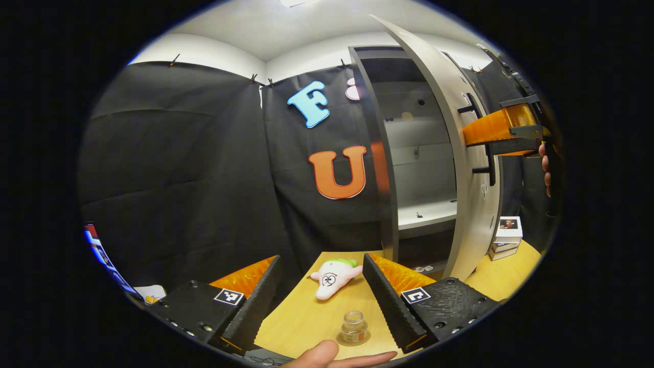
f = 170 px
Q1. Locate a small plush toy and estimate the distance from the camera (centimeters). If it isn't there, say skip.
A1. (333, 277), 50.1 cm

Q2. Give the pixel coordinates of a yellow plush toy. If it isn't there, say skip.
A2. skip

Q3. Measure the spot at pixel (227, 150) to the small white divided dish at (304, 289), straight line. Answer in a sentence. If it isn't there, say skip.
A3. skip

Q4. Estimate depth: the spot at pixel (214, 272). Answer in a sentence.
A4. The spot at pixel (214, 272) lies at roughly 51.9 cm from the camera.

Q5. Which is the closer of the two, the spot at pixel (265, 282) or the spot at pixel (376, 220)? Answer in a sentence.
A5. Weighing the spot at pixel (265, 282) against the spot at pixel (376, 220) for camera distance, the nearer is the spot at pixel (265, 282).

